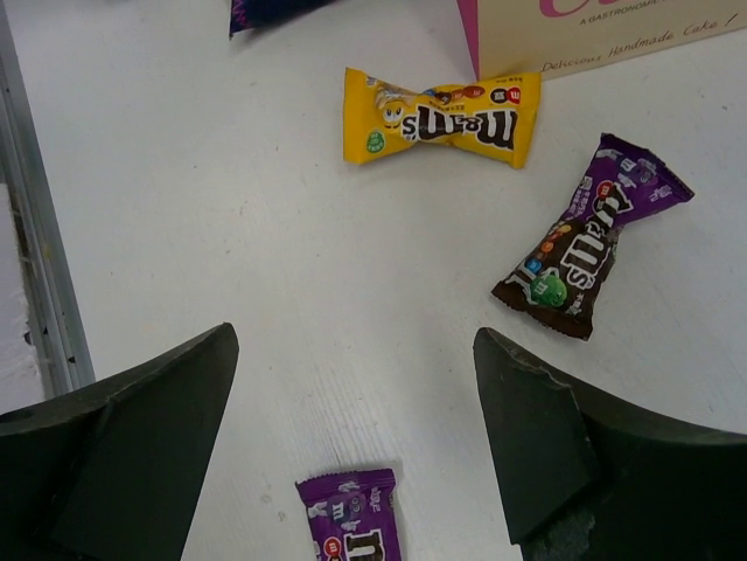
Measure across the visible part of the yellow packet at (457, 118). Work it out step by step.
Physical span ≈ 13.1 cm
Endpoints: (343, 115), (534, 121)
Span in pixels = √((534 - 343)² + (121 - 115)²) = 191 px
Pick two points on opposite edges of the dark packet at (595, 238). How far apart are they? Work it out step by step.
Physical span ≈ 11.4 cm
Endpoints: (538, 321), (654, 156)
Span in pixels = √((654 - 538)² + (321 - 156)²) = 202 px
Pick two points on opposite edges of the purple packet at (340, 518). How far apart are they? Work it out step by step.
Physical span ≈ 5.2 cm
Endpoints: (310, 521), (394, 514)
Span in pixels = √((394 - 310)² + (521 - 514)²) = 84 px
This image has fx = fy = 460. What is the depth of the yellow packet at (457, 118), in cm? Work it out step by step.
Depth = focal length · physical span / span in pixels = 460 · 13.1 / 191 = 31.5 cm
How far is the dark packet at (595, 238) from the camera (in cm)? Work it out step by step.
Depth = focal length · physical span / span in pixels = 460 · 11.4 / 202 = 26.0 cm
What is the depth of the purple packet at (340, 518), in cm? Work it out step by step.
Depth = focal length · physical span / span in pixels = 460 · 5.2 / 84 = 28.5 cm
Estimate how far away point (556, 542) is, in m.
0.086
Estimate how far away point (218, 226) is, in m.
0.355
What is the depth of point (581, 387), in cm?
9.5
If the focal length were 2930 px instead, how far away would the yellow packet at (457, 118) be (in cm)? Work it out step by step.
Depth = focal length · physical span / span in pixels = 2930 · 13.1 / 191 = 201.0 cm
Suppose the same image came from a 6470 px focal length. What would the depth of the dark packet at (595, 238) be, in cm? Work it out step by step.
Depth = focal length · physical span / span in pixels = 6470 · 11.4 / 202 = 365.1 cm
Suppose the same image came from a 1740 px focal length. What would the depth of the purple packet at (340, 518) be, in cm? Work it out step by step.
Depth = focal length · physical span / span in pixels = 1740 · 5.2 / 84 = 107.7 cm
